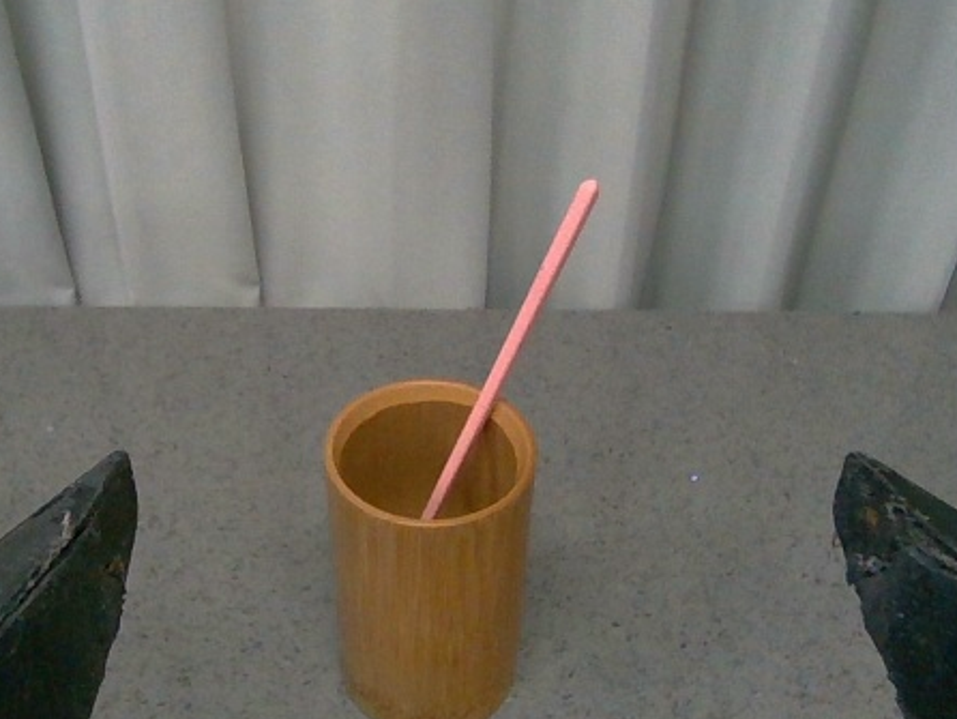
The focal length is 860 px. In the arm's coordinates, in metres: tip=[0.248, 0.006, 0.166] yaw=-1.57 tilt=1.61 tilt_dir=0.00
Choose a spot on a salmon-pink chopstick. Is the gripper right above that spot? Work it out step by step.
Salmon-pink chopstick: at (584, 198)
Spot straight below the gripper: below the image
Error right in the image ≈ 0.060 m
Error up in the image ≈ 0.220 m
Image right, in the arm's axes = (cos(yaw), sin(yaw)) = (cos(-1.57), sin(-1.57)) = (0.001, -1.000)
Image up, in the arm's axes = (-sin(yaw), cos(yaw)) = (1.000, 0.001)
Move = error right * image right + error up * image up = 0.060 * (0.001, -1.000) + 0.220 * (1.000, 0.001) = (0.220, -0.060) m
Goal = tip + move = (0.248, 0.006) + (0.220, -0.060) = (0.468, -0.054) m
Distance to move = sqrt(0.220^2 + (-0.060)^2) = 0.228 m
Lined up (within 0.02 m)? 0.228 >= 0.02, so no
